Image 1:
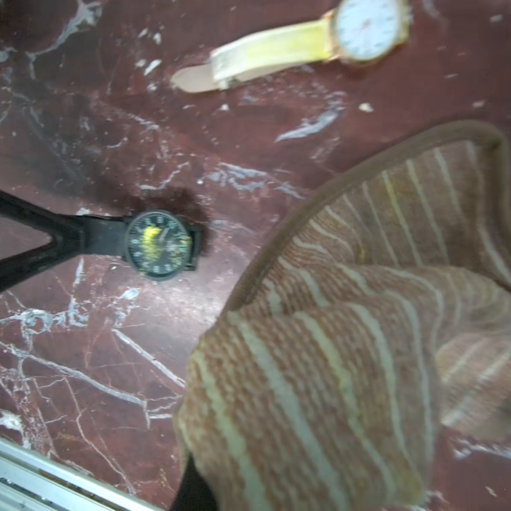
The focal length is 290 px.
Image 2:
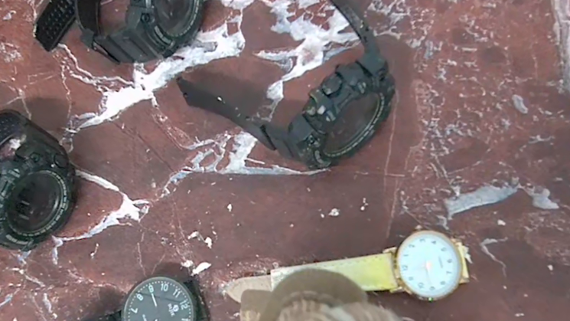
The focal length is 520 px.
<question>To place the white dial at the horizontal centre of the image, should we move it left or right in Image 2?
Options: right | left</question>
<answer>left</answer>
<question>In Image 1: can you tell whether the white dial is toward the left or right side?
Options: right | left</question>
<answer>right</answer>
